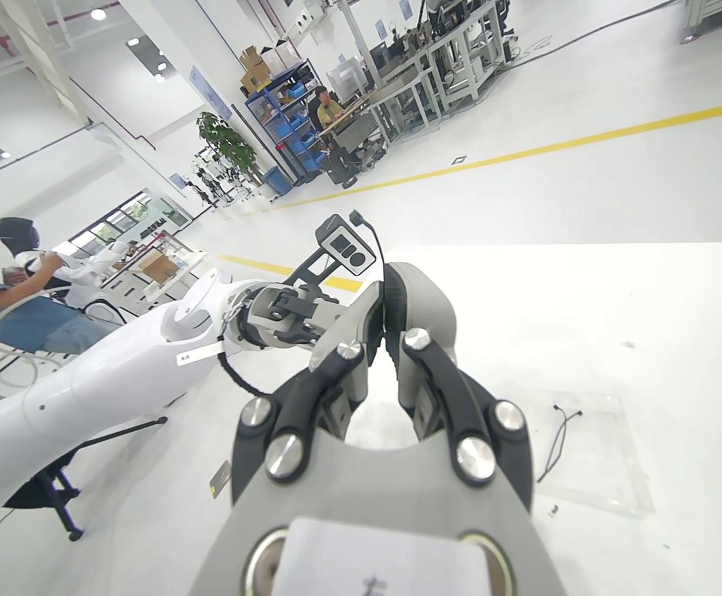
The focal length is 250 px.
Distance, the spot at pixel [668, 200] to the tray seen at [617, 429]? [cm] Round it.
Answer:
146
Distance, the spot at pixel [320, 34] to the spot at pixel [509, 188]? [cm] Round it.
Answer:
469
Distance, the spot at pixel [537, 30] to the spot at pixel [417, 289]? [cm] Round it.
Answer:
575
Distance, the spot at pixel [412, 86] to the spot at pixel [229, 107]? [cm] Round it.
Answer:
316
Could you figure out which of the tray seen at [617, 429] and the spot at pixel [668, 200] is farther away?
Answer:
spot at pixel [668, 200]
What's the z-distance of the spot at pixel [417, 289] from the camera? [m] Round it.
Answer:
0.11
